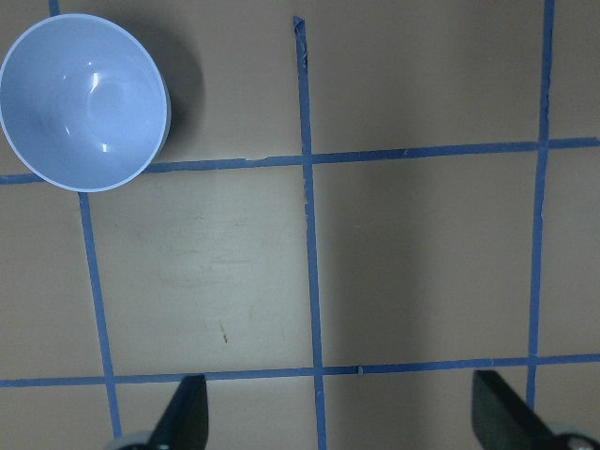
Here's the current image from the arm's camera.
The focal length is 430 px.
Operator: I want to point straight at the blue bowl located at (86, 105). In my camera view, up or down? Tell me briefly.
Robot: Should be up.
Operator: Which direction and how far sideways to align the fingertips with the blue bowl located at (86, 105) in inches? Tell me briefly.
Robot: It's 9.1 inches to the left.
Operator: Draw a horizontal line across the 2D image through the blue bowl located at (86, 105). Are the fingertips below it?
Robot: Yes.
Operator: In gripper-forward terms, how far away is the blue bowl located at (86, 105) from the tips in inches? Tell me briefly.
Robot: About 11.6 inches along the axis.
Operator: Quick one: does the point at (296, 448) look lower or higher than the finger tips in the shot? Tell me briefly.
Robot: The point at (296, 448) is lower in the shot.
